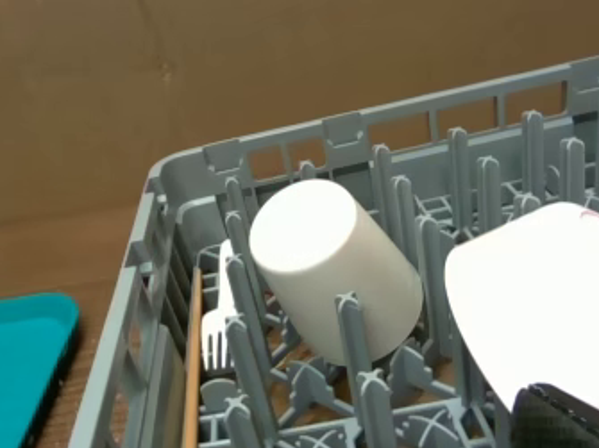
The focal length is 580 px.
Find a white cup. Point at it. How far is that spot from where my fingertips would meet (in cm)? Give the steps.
Where the fingertips would meet: pixel (236, 413), depth ≈ 9.5 cm
White cup: pixel (324, 254), depth ≈ 27.5 cm
Forward = object depth - fingertip depth = 27.5 - 9.5 = 18.0 cm
Right of the fingertips ≈ 4.1 cm
Down from the fingertips ≈ -1.0 cm
Total distance = sqrt(forward^2 + right^2 + down^2) = sqrt(18.0^2 + 4.1^2 + (-1.0)^2) = 18.5 cm
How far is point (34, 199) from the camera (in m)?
0.671
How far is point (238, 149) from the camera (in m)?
0.461
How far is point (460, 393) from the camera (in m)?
0.300
